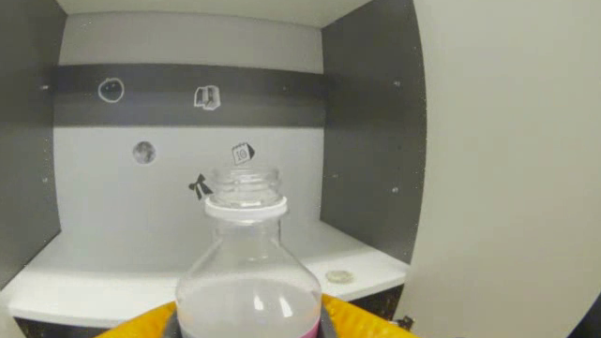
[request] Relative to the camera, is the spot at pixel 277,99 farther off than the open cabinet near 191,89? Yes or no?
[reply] yes
